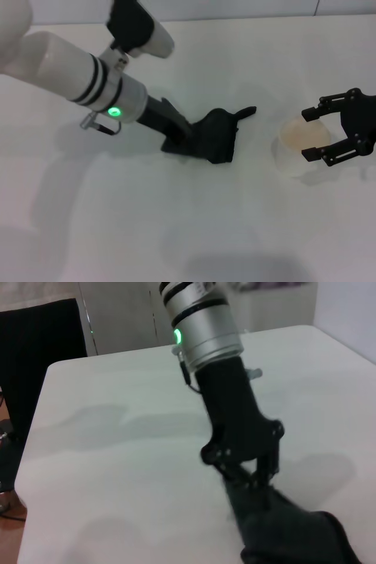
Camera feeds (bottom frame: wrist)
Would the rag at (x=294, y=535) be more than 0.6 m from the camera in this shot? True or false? False
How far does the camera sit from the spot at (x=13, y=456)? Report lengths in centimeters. 147.6
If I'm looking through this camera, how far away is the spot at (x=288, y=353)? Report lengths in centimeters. 68.9
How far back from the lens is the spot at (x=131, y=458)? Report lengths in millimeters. 464
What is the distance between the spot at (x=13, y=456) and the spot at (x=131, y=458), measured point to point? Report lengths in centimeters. 120.8
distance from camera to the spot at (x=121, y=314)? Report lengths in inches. 68.2
